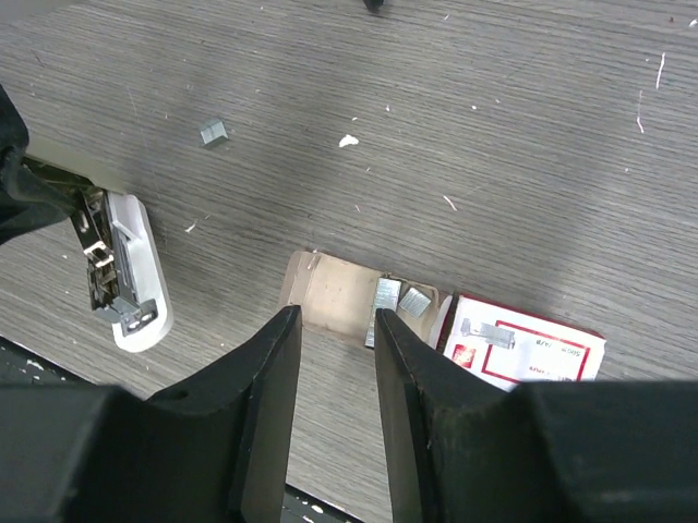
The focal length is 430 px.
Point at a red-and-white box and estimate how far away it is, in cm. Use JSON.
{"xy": [546, 351], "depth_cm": 19.8}
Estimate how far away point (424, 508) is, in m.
0.071
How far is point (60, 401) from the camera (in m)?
0.034
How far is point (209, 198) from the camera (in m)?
0.253
